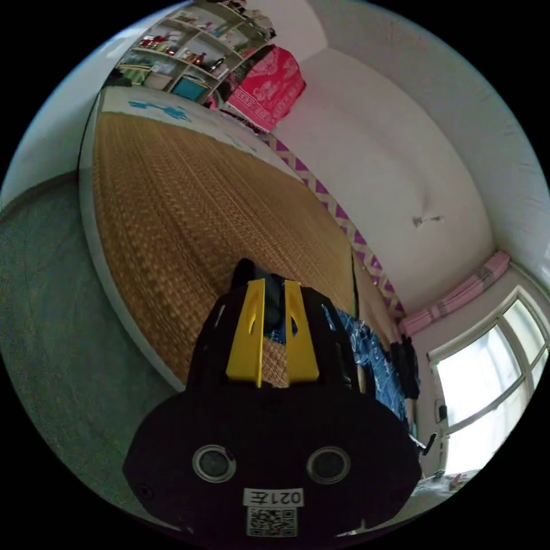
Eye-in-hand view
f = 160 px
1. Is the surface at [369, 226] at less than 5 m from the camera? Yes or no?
Yes
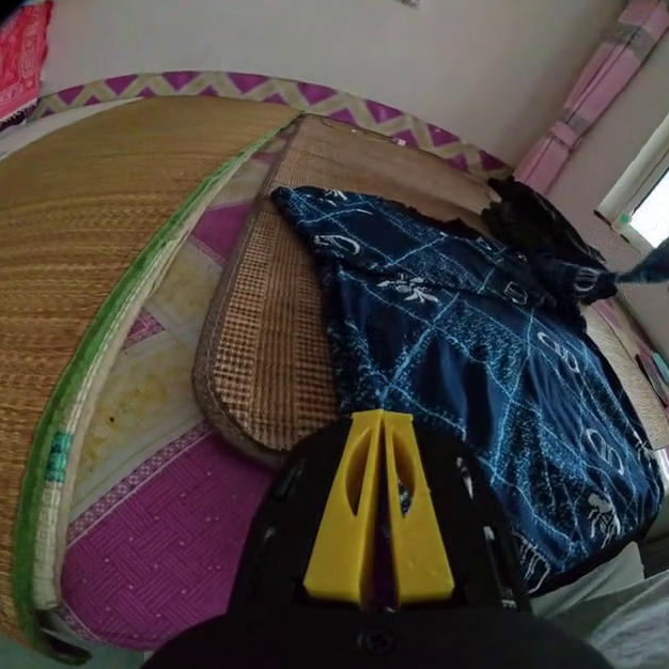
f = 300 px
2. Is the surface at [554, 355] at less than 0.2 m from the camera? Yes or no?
No
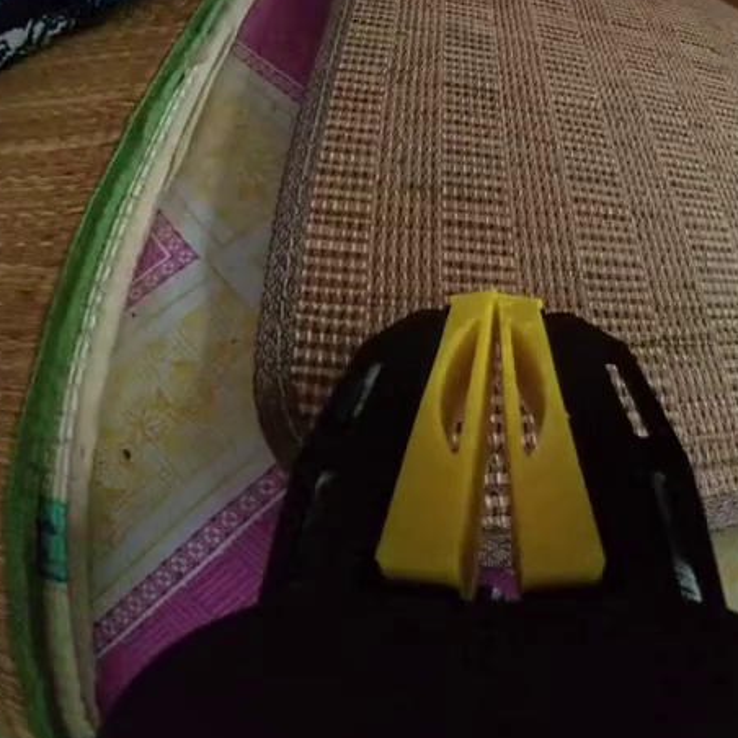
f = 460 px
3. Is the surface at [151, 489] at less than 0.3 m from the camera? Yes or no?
Yes
